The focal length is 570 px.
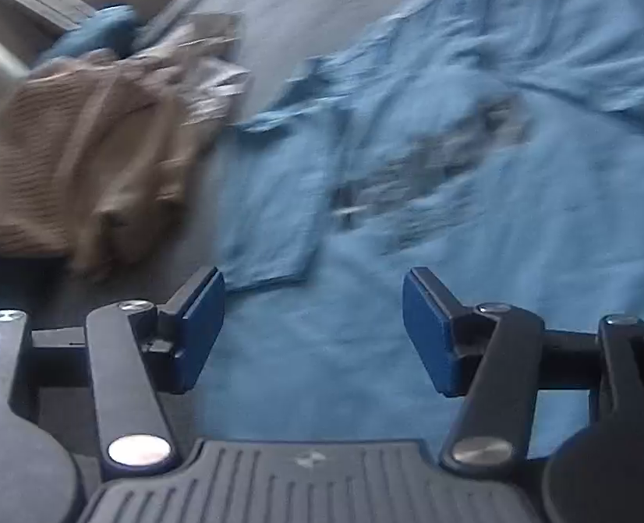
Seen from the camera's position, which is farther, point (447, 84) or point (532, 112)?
point (447, 84)

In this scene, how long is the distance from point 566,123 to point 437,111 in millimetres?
120

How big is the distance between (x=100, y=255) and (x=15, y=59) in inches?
57.92

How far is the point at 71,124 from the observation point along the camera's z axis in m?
0.952

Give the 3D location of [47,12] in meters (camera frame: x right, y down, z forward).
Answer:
(-0.916, -0.792, 1.659)

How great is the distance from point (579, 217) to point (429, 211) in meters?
0.117

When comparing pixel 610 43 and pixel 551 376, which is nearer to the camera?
pixel 551 376

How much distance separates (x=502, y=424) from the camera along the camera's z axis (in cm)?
6.6

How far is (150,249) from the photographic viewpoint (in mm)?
698

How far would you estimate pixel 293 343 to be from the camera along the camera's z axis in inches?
17.67

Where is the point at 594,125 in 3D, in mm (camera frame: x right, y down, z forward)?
(169, -78, 328)

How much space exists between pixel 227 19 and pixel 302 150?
0.449 metres

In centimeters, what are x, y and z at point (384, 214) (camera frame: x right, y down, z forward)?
(4.7, -3.5, 43.6)

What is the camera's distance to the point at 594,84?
33.6 centimetres

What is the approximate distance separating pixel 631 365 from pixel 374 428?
11.96 inches

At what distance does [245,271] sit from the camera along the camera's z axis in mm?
526

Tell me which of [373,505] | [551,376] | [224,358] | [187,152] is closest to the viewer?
[373,505]

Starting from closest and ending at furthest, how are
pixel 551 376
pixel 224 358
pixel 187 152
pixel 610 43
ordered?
pixel 551 376, pixel 610 43, pixel 224 358, pixel 187 152

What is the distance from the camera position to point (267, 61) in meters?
0.713

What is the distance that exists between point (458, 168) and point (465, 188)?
0.061 feet

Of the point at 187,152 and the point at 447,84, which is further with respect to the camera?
the point at 187,152

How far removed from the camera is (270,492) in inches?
2.23

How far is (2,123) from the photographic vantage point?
0.950 meters
